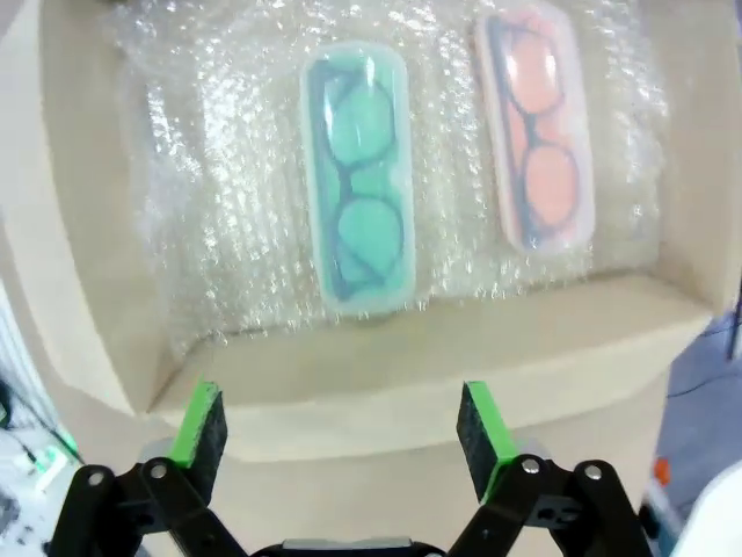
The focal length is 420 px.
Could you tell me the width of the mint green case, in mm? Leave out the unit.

63

